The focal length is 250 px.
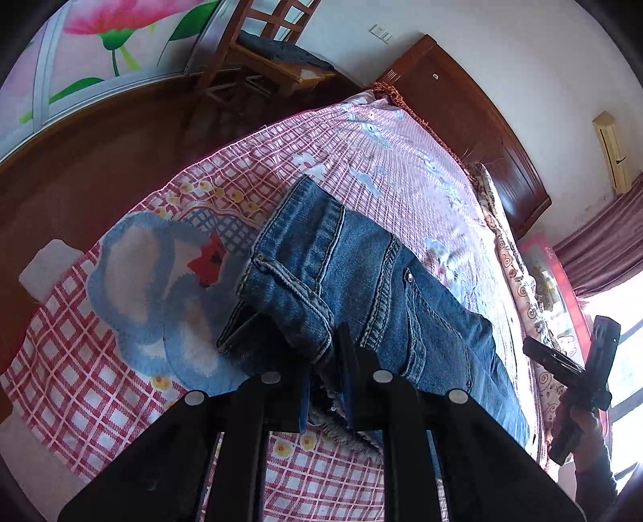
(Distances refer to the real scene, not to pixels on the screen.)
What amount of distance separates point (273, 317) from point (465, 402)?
8.5 cm

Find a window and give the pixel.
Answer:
[627, 321]

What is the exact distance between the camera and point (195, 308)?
0.383ft

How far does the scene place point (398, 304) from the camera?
17.8 cm

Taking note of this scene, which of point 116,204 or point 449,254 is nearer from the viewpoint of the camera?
point 449,254

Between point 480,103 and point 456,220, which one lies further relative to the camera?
point 480,103

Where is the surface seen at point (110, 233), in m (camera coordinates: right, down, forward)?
(-0.114, -0.020, 0.097)

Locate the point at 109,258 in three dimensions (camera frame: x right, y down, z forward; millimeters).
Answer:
(-109, -6, 93)

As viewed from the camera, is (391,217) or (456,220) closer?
(391,217)

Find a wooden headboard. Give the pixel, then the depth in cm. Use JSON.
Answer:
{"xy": [474, 121], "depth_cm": 130.7}

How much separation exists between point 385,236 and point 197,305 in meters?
0.152

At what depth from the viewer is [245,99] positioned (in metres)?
0.963

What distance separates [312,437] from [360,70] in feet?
6.564

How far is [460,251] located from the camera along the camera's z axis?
1.586 feet

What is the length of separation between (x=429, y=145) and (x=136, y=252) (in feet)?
4.249

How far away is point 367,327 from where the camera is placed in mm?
145

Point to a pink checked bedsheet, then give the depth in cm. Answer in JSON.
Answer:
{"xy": [354, 161], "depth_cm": 34.7}

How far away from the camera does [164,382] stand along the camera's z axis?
9.0 centimetres

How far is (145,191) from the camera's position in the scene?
0.629 m

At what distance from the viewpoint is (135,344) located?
0.088 m
